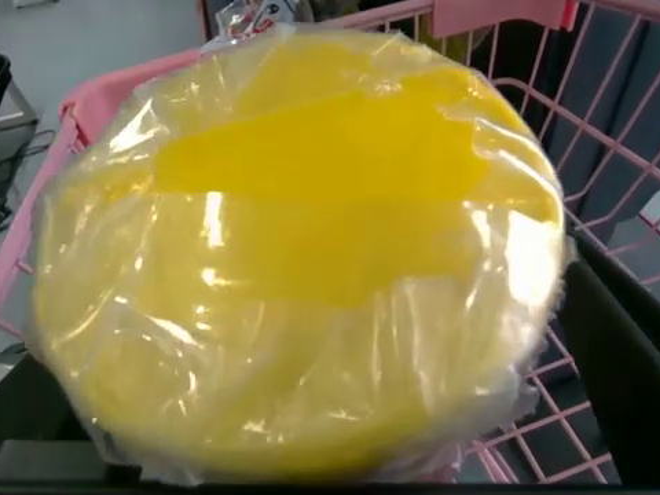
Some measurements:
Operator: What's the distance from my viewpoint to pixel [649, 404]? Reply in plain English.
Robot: Seen from the camera, pixel [649, 404] lies at a depth of 78 mm.
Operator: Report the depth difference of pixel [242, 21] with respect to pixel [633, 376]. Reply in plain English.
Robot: Taking pixel [633, 376] as the reference, pixel [242, 21] is farther away by 672 mm.
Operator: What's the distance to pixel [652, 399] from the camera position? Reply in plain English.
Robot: The distance between the lens and pixel [652, 399] is 77 mm.
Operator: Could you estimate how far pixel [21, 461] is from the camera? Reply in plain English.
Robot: The camera's distance to pixel [21, 461] comes out to 61 mm.
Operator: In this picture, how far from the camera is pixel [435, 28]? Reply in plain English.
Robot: The camera is separated from pixel [435, 28] by 281 mm.
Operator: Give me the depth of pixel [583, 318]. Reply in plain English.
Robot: In this image, the depth of pixel [583, 318] is roughly 95 mm.
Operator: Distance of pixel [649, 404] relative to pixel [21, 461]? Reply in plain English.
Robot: Straight-line distance, pixel [21, 461] to pixel [649, 404]: 99 mm.
